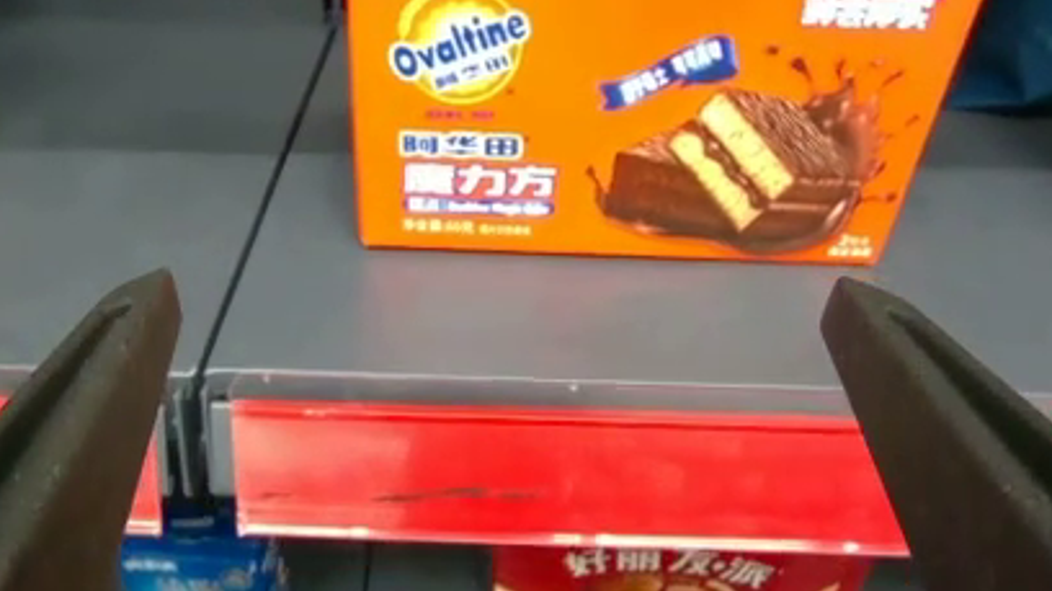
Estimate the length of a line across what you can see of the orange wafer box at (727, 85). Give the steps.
Physical span: about 18.1 cm
Edge pixels: (350, 73), (943, 92)
Span in pixels = sqrt((943 - 350)^2 + (92 - 73)^2) = 593 px
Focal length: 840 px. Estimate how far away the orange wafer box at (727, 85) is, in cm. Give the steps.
Depth = focal length * physical span / span in pixels = 840 * 18.1 / 593 = 25.6 cm
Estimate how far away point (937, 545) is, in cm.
9.4
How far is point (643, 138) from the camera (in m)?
0.27
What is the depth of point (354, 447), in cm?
24.7
